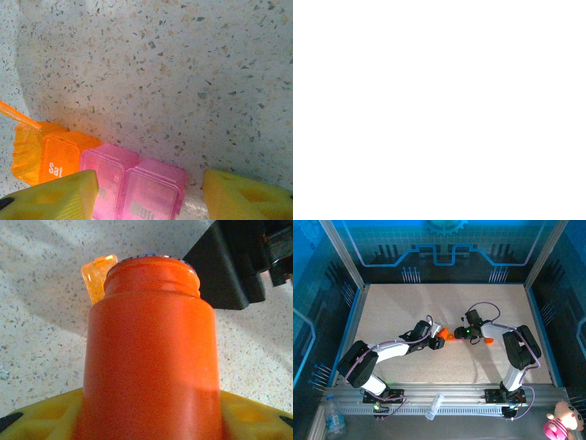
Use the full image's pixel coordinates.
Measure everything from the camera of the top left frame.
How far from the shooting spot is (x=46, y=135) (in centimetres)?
10.6

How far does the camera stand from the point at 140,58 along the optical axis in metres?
0.105

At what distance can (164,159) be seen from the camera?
10.4 cm

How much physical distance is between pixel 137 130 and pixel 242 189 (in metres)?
0.062

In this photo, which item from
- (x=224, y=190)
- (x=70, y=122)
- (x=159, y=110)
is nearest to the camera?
(x=224, y=190)

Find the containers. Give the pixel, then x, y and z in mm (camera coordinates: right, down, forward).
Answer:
(109, 172), at (-19, 31, 92)

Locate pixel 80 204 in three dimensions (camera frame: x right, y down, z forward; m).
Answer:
(-0.027, 0.038, 0.072)

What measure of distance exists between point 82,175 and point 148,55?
0.072 meters

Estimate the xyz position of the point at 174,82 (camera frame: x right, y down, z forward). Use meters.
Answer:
(0.015, -0.017, 0.099)

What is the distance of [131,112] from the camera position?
110mm

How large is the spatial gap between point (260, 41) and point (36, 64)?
0.490 ft

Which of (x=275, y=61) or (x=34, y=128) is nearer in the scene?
(x=275, y=61)

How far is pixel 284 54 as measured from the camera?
7.9 centimetres

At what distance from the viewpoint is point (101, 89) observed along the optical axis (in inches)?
4.60

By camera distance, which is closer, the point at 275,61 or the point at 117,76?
the point at 275,61

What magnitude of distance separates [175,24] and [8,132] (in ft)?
0.541

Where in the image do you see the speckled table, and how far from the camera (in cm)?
(183, 69), 9.6 cm

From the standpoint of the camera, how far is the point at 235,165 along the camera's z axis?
0.090 meters

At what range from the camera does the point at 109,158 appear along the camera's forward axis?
0.093 metres
